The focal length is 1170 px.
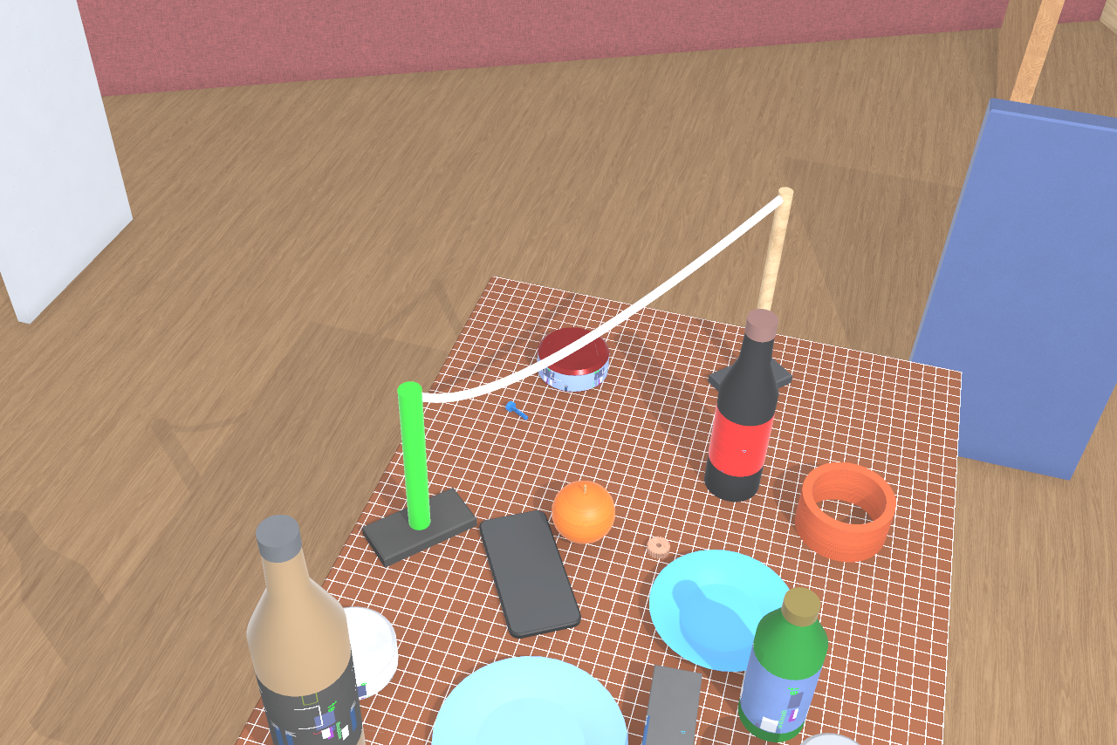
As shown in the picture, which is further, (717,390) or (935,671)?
(717,390)

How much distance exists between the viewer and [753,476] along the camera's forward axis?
124.1cm

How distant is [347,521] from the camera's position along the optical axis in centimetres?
239.0

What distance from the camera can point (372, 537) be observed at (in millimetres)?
1191

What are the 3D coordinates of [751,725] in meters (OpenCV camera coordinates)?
(0.173, 0.316, 1.050)

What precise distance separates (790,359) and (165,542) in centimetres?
143.9

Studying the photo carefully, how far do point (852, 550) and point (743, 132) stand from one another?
255.9cm

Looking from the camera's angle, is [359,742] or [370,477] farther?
[370,477]

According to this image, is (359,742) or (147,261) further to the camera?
(147,261)

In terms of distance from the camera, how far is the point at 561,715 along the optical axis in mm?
1060

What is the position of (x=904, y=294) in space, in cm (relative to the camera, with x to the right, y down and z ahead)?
(88.4, -20.0, 300.0)

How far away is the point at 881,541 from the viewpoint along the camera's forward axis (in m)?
1.204

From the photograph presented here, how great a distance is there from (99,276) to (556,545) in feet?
7.018

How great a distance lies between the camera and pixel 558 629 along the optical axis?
112.9 cm

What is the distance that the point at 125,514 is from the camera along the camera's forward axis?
2.386m

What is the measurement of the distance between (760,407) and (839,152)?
98.94 inches

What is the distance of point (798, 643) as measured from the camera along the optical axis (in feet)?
3.174
